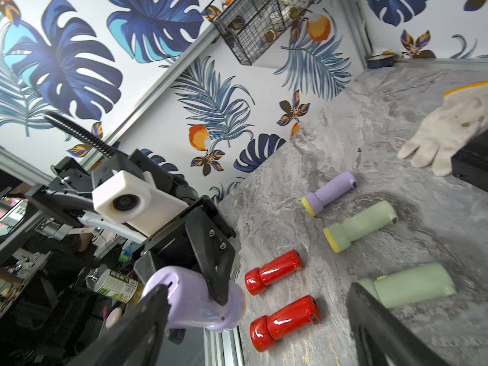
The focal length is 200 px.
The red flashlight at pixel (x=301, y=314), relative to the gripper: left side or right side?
right
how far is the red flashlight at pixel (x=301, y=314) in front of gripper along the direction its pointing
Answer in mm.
roughly 143 millimetres
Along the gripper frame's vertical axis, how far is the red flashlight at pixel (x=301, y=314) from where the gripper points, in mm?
243 millimetres down
